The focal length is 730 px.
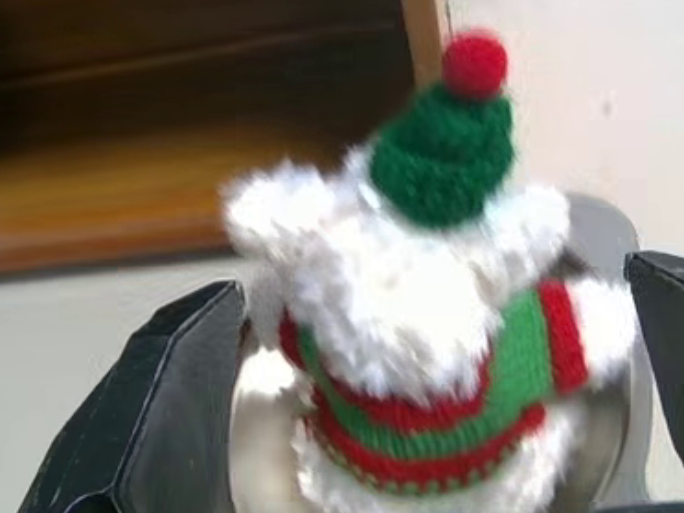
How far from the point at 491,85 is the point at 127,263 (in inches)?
8.92

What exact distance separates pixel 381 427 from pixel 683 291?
82mm

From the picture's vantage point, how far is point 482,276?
0.143 m

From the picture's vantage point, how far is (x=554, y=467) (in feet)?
0.552

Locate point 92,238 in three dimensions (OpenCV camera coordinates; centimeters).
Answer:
(-10.6, -0.8, 30.6)

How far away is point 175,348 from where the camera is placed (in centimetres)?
8.7

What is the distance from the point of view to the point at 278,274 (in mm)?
149

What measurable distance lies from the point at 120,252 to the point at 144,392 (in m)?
0.244

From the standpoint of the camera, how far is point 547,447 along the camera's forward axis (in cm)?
16.8

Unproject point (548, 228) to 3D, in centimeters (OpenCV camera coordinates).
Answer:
(4.2, -0.6, 14.5)

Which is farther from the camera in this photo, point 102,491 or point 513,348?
point 513,348

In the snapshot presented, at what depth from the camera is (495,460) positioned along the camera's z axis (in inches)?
6.28

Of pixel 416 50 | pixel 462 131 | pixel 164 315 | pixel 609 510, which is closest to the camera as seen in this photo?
pixel 609 510

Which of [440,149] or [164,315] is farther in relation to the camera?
[440,149]

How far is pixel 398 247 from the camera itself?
14.1cm

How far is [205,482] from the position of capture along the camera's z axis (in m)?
0.088

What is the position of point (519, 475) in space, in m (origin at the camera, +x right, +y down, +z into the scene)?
(0.040, 0.049, 0.162)

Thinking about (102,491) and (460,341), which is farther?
(460,341)

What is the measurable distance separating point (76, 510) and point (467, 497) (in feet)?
0.366

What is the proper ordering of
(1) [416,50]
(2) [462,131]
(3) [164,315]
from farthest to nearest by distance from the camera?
(1) [416,50] > (2) [462,131] > (3) [164,315]

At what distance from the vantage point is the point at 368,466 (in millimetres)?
165

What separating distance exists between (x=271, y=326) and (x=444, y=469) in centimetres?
5.0
